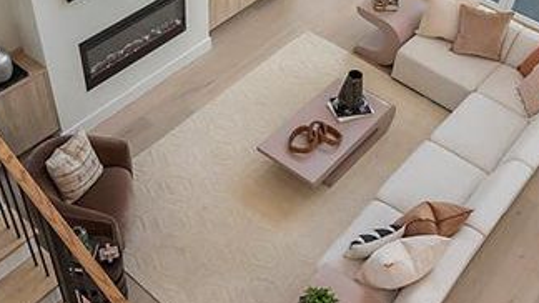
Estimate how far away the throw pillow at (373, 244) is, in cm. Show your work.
Opposite edges: (346, 258), (399, 225)
Real size ≈ 39.9 cm
Size in pixels = √((399 - 346)² + (258 - 225)²) = 62 px
Focal length ≈ 690 px
Distance from the camera = focal length × real size / size in pixels = 690 × 39.9 / 62 = 444.0 cm
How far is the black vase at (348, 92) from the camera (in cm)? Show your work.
Opposite edges: (353, 69), (347, 115)
Real size ≈ 37.1 cm
Size in pixels = √((353 - 347)² + (115 - 69)²) = 46 px
Distance from the camera = focal length × real size / size in pixels = 690 × 37.1 / 46 = 556.5 cm
